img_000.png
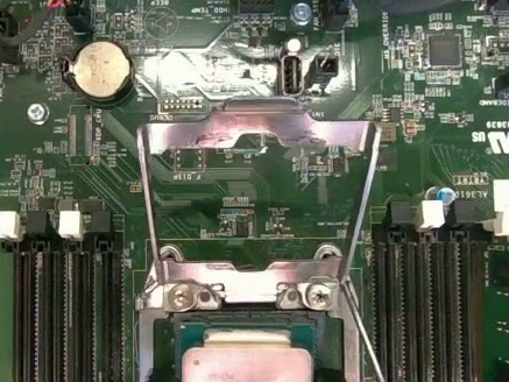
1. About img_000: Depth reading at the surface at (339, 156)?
About 16.7 cm.
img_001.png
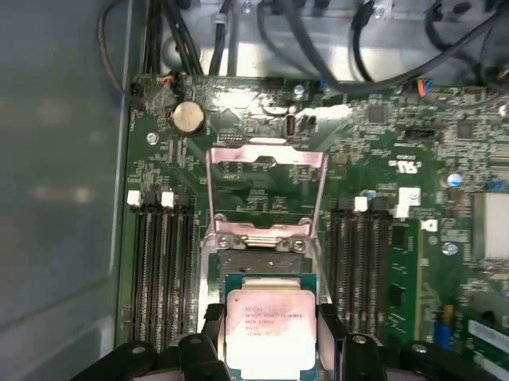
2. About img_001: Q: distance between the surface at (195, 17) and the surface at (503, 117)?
About 22.2 cm.
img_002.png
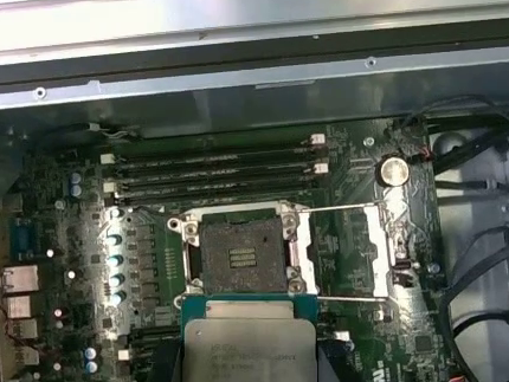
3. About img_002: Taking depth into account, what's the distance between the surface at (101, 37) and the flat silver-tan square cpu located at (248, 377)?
About 30.5 cm.
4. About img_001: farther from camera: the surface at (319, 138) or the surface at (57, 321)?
The surface at (319, 138).
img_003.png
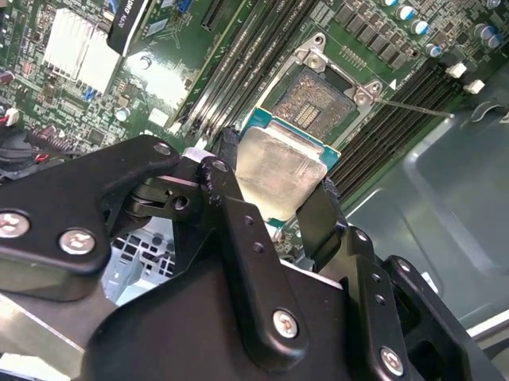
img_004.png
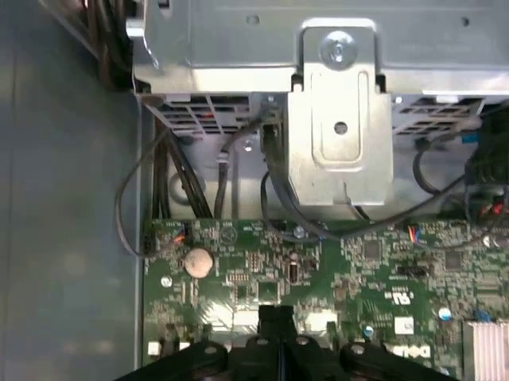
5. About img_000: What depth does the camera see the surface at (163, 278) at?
About 15.6 cm.
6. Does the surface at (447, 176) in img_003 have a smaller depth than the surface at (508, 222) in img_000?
No.
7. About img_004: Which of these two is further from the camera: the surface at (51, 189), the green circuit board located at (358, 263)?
The green circuit board located at (358, 263).
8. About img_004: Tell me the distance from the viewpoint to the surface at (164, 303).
About 22.3 cm.
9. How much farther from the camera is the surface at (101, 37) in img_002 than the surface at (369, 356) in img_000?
20.7 cm.
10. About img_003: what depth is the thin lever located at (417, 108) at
About 23.7 cm.
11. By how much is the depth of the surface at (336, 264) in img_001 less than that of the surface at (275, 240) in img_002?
13.7 cm.
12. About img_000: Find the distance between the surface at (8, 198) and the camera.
About 15.6 cm.
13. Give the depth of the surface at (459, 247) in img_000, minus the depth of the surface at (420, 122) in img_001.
-4.3 cm.
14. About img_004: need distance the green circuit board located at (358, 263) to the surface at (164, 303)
About 14.0 cm.
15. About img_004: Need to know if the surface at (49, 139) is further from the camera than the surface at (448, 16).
No.
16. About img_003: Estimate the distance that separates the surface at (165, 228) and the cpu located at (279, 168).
About 22.6 cm.
